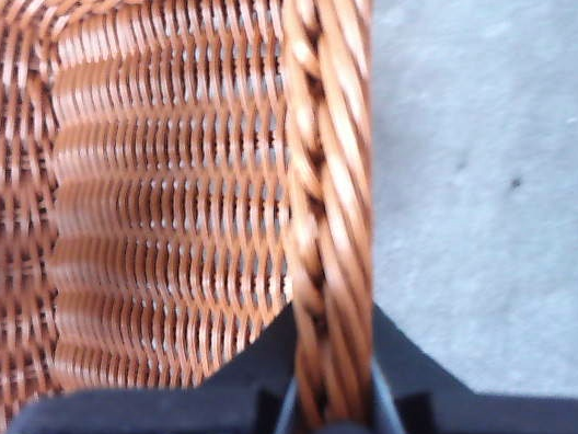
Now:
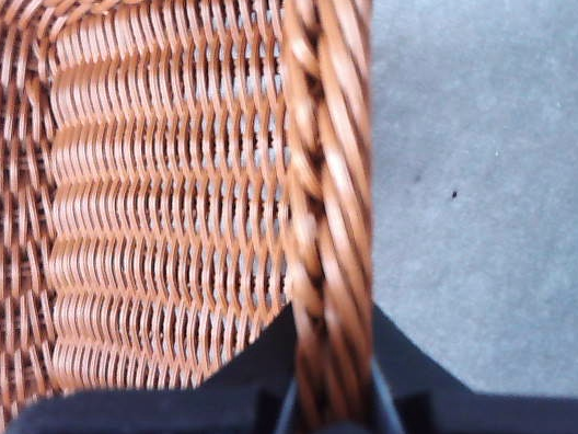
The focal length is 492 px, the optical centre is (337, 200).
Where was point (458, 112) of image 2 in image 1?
[507, 67]
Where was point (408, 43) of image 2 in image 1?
out of view
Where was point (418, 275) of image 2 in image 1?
[478, 297]
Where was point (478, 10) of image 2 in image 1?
out of view
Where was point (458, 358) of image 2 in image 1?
hidden
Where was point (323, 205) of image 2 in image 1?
moved
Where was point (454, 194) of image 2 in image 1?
[515, 182]
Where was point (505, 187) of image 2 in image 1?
out of view
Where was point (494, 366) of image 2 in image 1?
out of view
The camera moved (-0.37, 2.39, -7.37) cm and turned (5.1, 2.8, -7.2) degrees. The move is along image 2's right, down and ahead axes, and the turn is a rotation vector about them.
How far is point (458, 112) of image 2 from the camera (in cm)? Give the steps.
Match in image 1: (507, 67)
Lens distortion: small
With the camera's turn undone = (507, 67) rotated by (-5.1, -2.8, 7.2) degrees = (490, 135)
Shift in x = 490 - 458 = 32 px
Pixels from centre = 490 - 337 = 153 px
Depth = (focal length · move right - pixels from centre · move ahead) / shift = (492 · (-0.37) - 153 · (-7.37)) / 32 = (-182.04 - (-1127.61)) / 32 = 945.57 / 32 = 29.5 cm
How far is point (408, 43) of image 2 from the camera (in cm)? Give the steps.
Match in image 1: out of view, so can't triangulate
Estimated depth ≈ 32.6 cm
